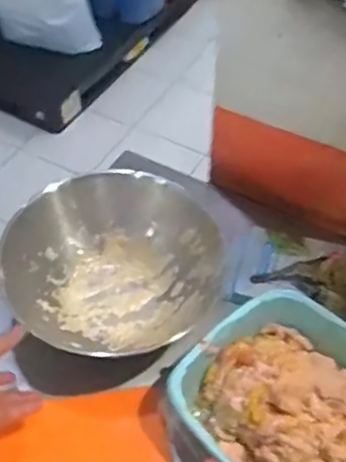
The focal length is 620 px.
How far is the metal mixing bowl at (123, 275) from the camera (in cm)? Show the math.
Edges: (0, 264), (225, 264)
Actual size ≈ 28.7 cm
Size in pixels = 225 − 0 = 225 px
Distance = focal length × actual size / size in pixels = 620 × 28.7 / 225 = 79.1 cm
